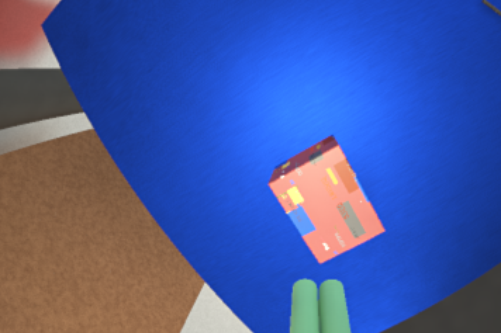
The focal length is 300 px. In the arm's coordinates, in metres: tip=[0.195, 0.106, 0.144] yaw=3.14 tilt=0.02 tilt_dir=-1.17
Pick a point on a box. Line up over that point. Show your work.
Box: at (325, 200)
Going straight down, the gripper lands at: (313, 216)
Offset right in the picture ~ 0.008 m
Offset up in the picture ~ 0.013 m
Picture right, in the arm's axes = (cos(yaw), sin(yaw)) = (cos(3.14), sin(3.14)) = (-1.000, 0.002)
Picture up, in the arm's axes = (-sin(yaw), cos(yaw)) = (-0.002, -1.000)
Move = offset right * picture right + offset up * picture up = 0.008 * (-1.000, 0.002) + 0.013 * (-0.002, -1.000) = (-0.008, -0.013) m
Goal = tip + move = (0.195, 0.106) + (-0.008, -0.013) = (0.187, 0.093) m
Distance to move = sqrt((-0.008)**2 + (-0.013)**2) = 0.015 m
Lined up to begin with (within 0.02 m)? 0.015 < 0.02, so yes
